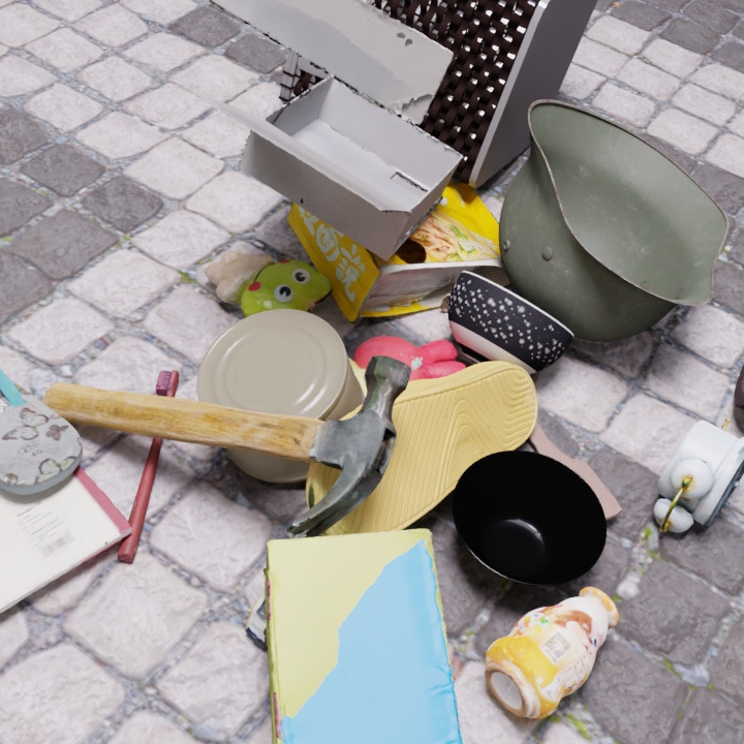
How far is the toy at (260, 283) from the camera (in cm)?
91.5
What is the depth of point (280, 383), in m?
0.749
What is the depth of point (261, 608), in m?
0.701
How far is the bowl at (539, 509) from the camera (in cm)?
76.2
